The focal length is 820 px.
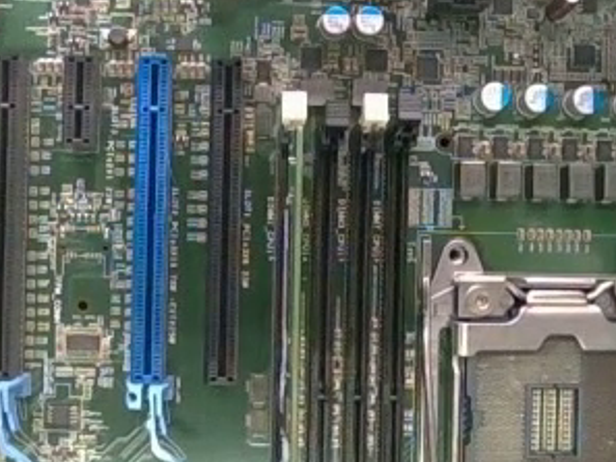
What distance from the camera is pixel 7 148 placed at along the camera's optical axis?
0.224 metres

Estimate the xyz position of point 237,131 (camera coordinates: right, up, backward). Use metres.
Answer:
(-0.020, 0.028, -0.232)

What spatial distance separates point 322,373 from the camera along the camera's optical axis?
0.236 m

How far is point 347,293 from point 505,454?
0.065m

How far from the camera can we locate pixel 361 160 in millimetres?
236

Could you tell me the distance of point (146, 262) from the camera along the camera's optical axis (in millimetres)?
226

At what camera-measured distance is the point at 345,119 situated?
8.64 inches

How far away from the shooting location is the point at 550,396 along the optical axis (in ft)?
0.792

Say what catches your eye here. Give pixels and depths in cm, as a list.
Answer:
- ram (291,315): 23.5 cm
- blue slot strip (148,224): 22.7 cm
- CPU socket (548,409): 24.2 cm

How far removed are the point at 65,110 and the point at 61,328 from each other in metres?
0.062

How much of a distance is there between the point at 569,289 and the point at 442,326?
3.8cm

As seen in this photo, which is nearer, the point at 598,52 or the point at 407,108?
the point at 407,108

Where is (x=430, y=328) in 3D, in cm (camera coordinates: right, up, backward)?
(3.5, -2.8, -23.7)

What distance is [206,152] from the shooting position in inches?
9.25

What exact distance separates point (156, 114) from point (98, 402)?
0.084 meters

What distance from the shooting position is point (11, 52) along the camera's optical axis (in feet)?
0.755
